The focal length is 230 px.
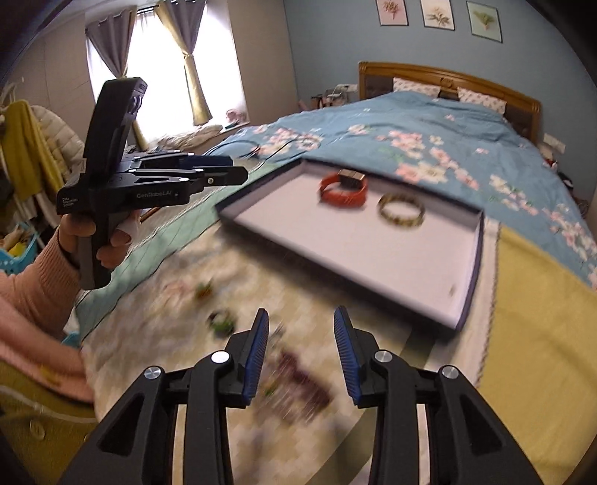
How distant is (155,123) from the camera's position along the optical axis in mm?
1713

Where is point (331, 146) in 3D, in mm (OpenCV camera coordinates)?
(91, -324, 607)

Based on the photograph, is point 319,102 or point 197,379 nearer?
point 197,379

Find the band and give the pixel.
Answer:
(341, 192)

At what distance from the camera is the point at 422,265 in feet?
0.681

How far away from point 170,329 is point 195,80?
266.3 cm

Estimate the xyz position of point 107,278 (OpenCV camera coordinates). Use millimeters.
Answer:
(-208, 21, 182)

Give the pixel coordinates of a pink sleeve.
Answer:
[34, 284]

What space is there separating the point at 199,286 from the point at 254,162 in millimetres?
337

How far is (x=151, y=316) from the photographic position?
200 millimetres

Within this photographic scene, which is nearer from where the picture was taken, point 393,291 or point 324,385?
point 324,385

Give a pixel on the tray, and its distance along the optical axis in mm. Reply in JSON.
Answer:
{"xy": [355, 257], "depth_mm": 227}

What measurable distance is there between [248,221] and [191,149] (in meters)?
2.071

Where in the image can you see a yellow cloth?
[541,317]

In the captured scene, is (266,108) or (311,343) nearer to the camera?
(311,343)

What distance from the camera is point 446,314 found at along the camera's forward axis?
165 mm

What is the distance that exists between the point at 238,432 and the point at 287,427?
0.035 meters

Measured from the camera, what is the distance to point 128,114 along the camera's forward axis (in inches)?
4.29

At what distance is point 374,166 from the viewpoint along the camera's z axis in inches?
19.66

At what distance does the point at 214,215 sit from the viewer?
321 millimetres

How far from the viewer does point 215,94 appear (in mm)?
1942
